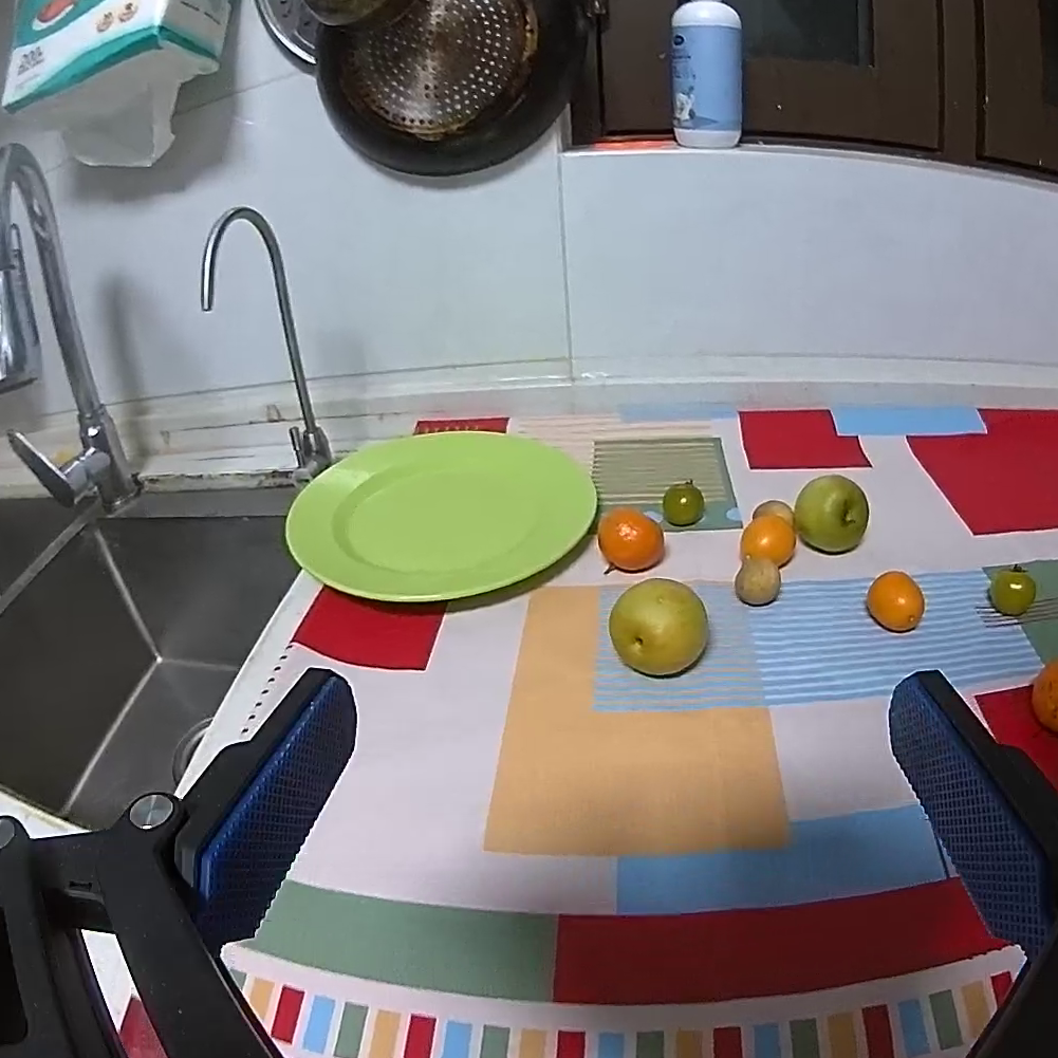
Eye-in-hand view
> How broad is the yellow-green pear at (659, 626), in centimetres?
~4.9 cm
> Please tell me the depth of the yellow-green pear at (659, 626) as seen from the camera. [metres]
~0.301 m
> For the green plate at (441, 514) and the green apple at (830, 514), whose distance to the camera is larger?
the green plate
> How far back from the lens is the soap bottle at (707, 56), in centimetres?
~44.2 cm
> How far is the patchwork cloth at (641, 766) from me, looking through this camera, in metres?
~0.272 m
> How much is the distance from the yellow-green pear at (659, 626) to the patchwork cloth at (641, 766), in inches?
~2.6 in
